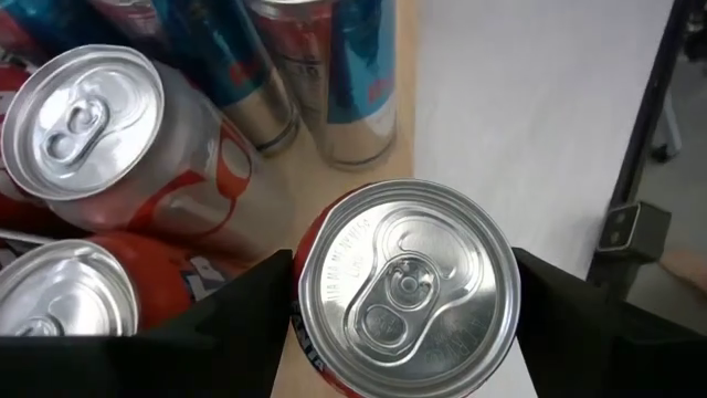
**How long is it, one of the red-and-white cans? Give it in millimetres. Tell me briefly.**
around 134 mm

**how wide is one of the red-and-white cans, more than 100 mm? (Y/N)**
N

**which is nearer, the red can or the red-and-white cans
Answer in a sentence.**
The closer one is the red can.

